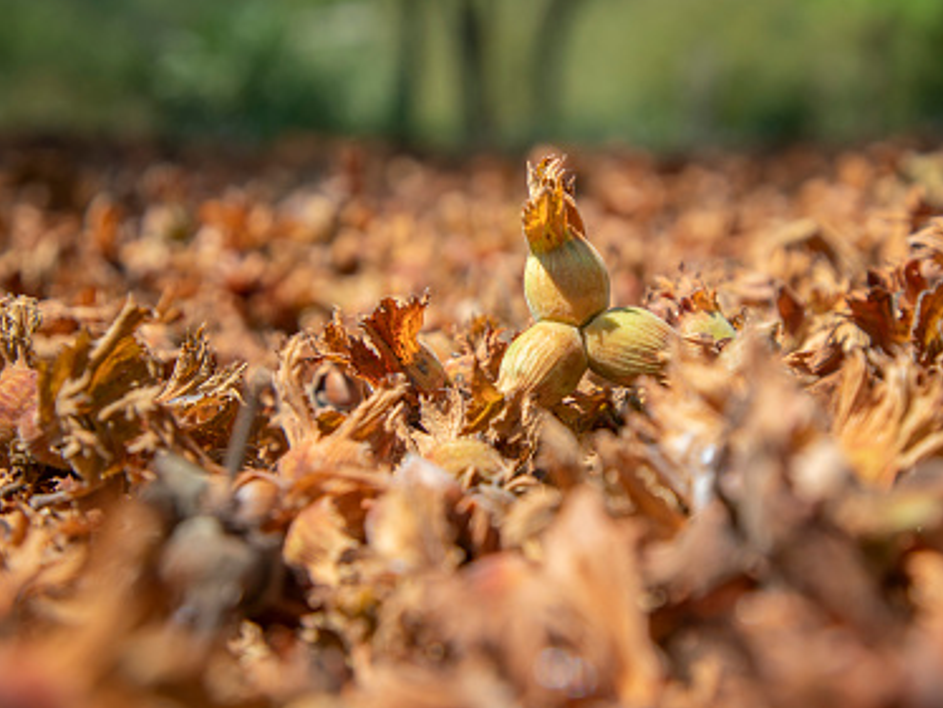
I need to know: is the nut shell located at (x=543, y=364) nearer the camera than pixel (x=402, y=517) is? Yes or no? no
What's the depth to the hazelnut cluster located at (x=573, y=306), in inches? 12.5
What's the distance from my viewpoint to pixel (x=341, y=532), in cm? 26.4
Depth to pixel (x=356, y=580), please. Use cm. 25.6
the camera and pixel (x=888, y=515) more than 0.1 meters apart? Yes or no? yes
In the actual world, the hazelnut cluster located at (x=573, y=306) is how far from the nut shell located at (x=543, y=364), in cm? 1.7
